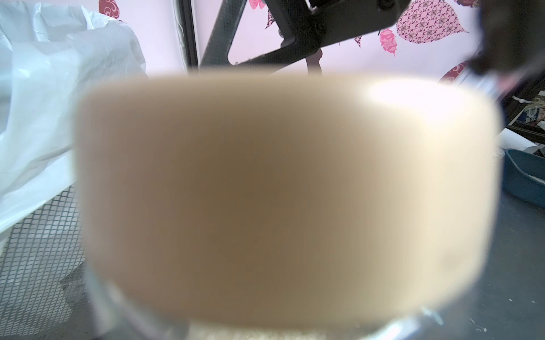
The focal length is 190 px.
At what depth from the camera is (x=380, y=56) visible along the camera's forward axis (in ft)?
1.94

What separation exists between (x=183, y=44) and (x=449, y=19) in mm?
872

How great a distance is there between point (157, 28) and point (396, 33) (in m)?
0.77

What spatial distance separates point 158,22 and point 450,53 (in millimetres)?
918

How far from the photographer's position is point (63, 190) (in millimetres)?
125

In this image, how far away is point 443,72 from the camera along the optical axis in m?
0.56

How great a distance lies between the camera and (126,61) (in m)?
0.14

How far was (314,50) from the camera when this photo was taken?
11.5 cm

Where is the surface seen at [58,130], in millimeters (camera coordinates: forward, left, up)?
(102, 117, 16)

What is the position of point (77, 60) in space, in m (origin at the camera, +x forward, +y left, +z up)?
(0.100, 0.104, 0.051)

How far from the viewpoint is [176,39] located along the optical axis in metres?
0.73

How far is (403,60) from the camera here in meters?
0.58

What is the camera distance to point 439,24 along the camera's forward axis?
51.4 centimetres

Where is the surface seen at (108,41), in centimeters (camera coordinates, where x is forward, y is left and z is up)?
(12.0, 10.6, 7.3)

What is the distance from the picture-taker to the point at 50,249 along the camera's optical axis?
142 mm
